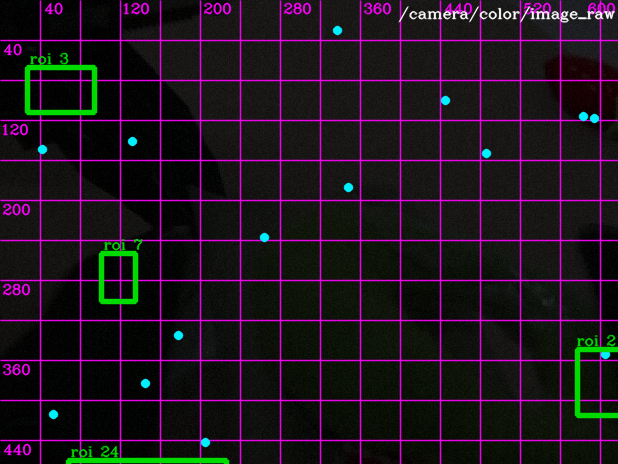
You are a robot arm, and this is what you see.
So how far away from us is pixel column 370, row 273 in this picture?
10.0 centimeters

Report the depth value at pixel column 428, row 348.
8.7 centimeters

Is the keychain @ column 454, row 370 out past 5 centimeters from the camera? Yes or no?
Yes

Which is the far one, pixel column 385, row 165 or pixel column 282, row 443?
Pixel column 385, row 165

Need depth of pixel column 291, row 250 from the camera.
10.2 centimeters

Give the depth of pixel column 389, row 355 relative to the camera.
8.8 centimeters

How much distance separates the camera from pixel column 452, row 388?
8.3 centimeters

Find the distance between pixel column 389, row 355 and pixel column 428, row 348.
0.6 centimeters

